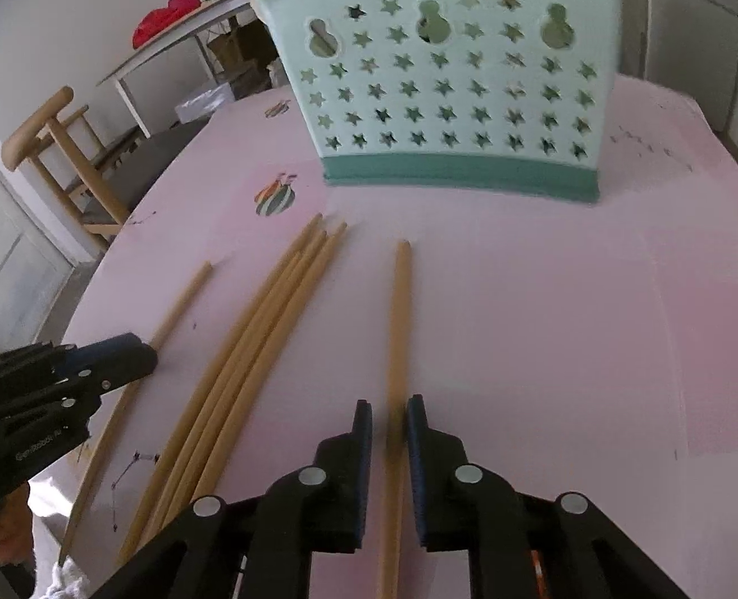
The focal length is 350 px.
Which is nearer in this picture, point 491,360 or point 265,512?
point 265,512

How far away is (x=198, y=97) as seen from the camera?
1090mm

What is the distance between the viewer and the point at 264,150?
306mm

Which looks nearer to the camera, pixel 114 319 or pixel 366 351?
pixel 366 351

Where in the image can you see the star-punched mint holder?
[446,95]

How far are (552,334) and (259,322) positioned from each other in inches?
5.56

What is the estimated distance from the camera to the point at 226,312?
186 mm

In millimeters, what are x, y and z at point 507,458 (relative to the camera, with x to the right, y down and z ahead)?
(50, 57, 108)

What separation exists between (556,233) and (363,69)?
13.4 cm

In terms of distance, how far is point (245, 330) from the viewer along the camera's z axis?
0.558 feet

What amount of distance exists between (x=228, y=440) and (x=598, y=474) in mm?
154

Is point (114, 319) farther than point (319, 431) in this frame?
Yes

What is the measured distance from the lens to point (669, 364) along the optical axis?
10.6 centimetres

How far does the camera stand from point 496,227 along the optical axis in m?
0.17

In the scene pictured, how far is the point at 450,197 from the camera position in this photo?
0.20 meters

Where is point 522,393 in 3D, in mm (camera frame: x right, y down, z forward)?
(60, 36, 121)

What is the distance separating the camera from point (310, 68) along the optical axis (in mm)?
156

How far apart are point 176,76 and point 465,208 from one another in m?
2.14
